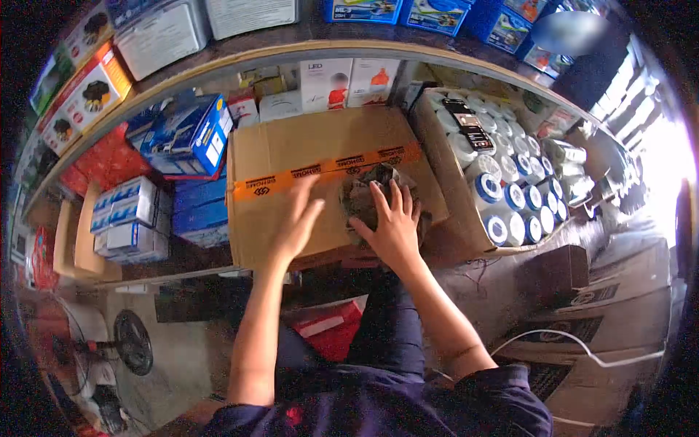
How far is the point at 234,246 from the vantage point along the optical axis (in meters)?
0.365

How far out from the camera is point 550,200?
0.412m

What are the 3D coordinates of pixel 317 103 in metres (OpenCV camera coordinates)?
(-0.075, -0.281, 0.455)

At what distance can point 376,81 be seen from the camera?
1.418 ft

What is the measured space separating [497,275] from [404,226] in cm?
113.7

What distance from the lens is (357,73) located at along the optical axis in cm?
39.6

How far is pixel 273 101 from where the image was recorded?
1.598 feet

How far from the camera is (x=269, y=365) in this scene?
0.955 ft

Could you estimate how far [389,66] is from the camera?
15.55 inches

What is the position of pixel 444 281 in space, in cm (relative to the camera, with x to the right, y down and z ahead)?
(48.9, 28.7, 106.6)

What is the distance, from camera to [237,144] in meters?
0.438

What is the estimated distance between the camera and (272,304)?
0.302 meters

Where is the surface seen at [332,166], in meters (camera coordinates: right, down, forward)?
(-0.039, -0.126, 0.464)
